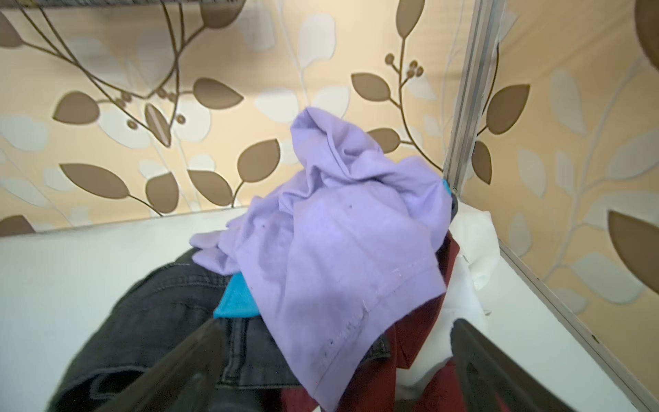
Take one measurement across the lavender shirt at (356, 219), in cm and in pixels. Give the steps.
True size: about 17.5 cm
Opposite edges: (263, 319), (415, 156)
Size in the image = sqrt((415 - 263)^2 + (319 - 156)^2) = 223 px
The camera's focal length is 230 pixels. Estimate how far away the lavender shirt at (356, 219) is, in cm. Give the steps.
Distance from the camera = focal length * true size / size in the image = 230 * 17.5 / 223 = 18.0 cm
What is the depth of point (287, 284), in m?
0.177
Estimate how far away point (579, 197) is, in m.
0.293
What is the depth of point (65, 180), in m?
0.477
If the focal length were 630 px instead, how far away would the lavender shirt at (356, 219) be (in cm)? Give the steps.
Distance from the camera = focal length * true size / size in the image = 630 * 17.5 / 223 = 49.4 cm
